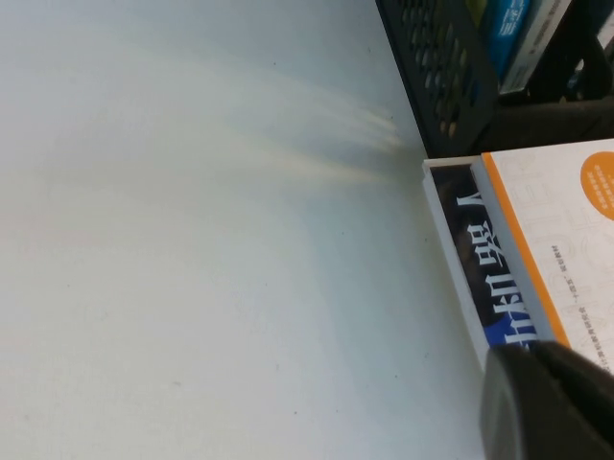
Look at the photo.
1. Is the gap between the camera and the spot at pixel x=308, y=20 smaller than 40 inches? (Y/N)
Y
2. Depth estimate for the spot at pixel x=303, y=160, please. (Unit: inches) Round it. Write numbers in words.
seventeen inches
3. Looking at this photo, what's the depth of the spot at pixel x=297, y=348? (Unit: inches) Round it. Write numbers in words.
fifteen inches
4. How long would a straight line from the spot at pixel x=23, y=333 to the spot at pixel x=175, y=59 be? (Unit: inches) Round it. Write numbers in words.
nine inches
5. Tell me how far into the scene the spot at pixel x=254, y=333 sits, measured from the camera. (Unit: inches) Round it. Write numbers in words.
fifteen inches
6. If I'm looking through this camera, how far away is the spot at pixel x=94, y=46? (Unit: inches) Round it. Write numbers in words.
eighteen inches
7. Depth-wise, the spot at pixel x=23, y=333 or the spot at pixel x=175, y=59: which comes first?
the spot at pixel x=23, y=333
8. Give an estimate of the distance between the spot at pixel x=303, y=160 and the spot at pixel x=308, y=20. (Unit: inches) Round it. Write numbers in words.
six inches
